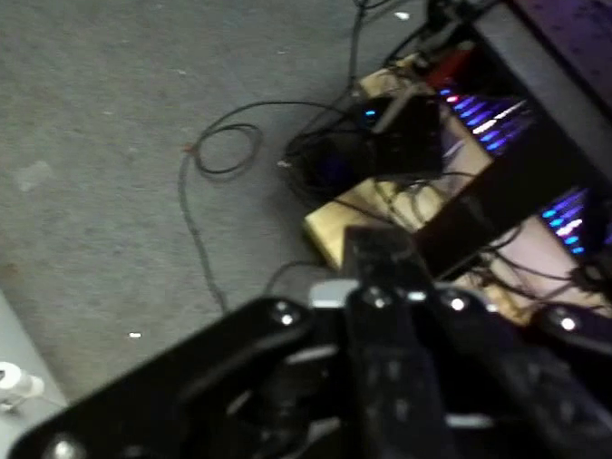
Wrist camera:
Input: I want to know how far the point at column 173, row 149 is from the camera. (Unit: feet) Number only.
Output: 4.3
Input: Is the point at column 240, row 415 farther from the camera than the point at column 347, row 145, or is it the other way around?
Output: point at column 347, row 145
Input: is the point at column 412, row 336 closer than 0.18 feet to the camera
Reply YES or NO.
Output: NO
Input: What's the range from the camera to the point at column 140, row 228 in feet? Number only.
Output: 4.1
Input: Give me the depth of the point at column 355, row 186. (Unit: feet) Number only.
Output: 4.2
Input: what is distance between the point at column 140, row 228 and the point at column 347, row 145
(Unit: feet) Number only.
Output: 1.4
